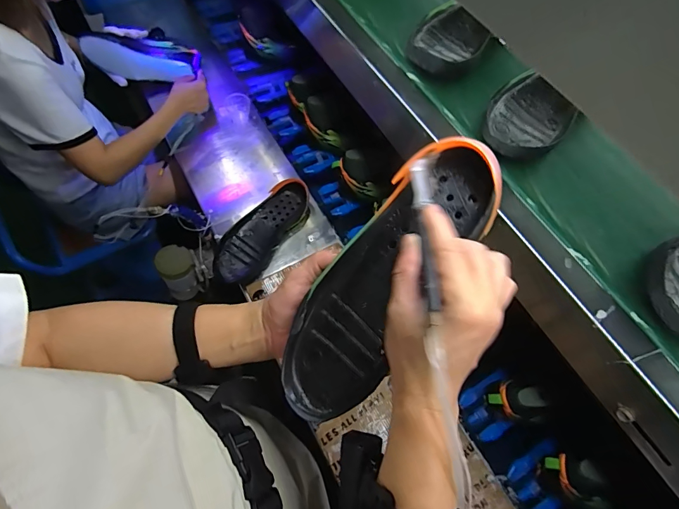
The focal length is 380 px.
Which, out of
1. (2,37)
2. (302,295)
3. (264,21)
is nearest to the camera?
(302,295)

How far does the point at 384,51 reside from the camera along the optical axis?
534 mm

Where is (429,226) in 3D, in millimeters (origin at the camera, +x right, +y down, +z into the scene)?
(69, -22, 295)

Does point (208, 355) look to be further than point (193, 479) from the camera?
Yes

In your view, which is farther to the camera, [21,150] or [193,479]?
[21,150]

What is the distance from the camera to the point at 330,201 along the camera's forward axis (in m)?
0.896

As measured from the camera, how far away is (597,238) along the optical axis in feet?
1.362

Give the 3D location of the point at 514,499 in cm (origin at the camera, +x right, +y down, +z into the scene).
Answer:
(27.9, 39.1, 61.4)

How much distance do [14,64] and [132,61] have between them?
0.321m

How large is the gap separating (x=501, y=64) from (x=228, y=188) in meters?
0.597

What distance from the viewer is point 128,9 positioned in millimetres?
1078

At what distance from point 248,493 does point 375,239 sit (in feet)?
0.799

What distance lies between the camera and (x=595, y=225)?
422 millimetres

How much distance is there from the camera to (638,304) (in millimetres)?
381

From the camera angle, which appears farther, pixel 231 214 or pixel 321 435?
pixel 231 214

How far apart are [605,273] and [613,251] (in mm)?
28

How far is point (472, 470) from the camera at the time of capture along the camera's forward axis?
2.064 ft

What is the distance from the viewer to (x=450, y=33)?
54.2 centimetres

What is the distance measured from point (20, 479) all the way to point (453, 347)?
9.49 inches

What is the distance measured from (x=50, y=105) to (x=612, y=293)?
0.881 metres

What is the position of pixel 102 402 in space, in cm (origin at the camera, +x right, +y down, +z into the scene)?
(-15.8, 9.9, 25.7)

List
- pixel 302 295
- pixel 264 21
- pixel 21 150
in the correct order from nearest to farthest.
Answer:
pixel 302 295, pixel 21 150, pixel 264 21

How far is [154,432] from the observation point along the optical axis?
0.279 m
